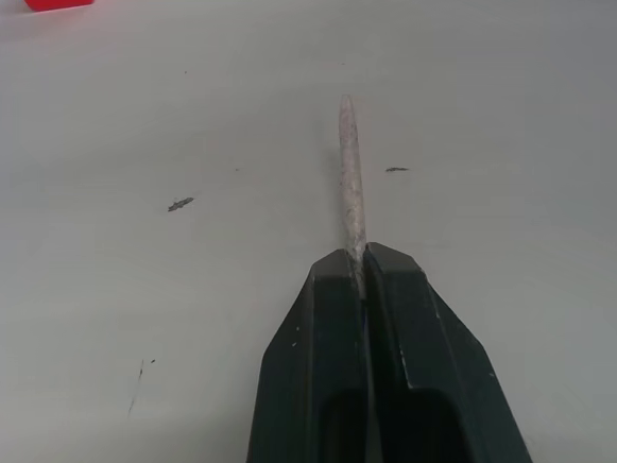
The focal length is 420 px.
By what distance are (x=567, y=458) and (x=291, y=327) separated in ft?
0.195

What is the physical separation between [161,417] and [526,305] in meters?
0.085

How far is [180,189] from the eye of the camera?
0.416 feet

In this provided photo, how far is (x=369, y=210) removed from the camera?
0.113 meters

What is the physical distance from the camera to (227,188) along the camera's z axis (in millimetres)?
125

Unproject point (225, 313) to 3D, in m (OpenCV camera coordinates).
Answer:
(-0.020, 0.020, 0.103)

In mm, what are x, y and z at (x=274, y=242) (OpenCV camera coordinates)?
(-9, 3, 112)

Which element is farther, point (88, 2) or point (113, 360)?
point (88, 2)

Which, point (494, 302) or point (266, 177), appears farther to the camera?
point (266, 177)

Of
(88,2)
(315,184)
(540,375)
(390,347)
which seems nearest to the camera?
(390,347)

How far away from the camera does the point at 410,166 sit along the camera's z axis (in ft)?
0.395

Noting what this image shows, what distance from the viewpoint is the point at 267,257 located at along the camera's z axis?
11.0 centimetres

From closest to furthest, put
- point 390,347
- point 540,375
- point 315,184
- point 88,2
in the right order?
point 390,347 → point 540,375 → point 315,184 → point 88,2

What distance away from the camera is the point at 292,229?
0.113 meters

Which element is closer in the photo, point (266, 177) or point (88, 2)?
point (266, 177)

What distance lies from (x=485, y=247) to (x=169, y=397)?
8.3 centimetres

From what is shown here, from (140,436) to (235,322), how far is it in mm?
31

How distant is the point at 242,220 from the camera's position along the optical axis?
11.8 centimetres

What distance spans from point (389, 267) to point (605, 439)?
0.178 ft

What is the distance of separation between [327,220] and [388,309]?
0.156 ft

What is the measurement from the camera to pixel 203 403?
92mm

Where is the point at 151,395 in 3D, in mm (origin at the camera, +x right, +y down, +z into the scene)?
(-35, 37, 95)

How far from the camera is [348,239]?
0.332 ft
